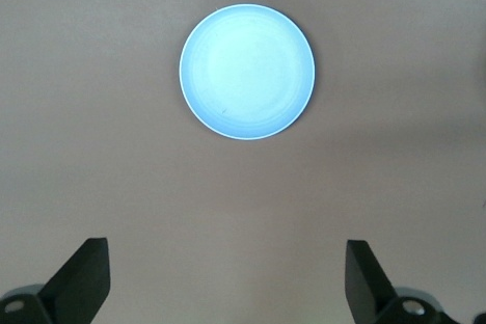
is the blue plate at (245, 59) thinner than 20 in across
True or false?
true
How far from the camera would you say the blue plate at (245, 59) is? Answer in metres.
0.604 m
